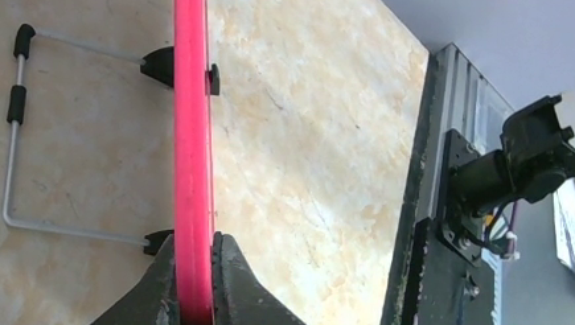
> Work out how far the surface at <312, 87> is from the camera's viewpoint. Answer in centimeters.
62.1 centimeters.
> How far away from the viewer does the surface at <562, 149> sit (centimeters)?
62.0 centimeters.
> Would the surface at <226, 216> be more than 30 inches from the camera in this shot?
Nope.
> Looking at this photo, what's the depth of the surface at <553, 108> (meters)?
0.644 meters.
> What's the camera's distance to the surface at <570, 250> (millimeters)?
877 millimeters.
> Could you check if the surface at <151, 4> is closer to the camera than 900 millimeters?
Yep.
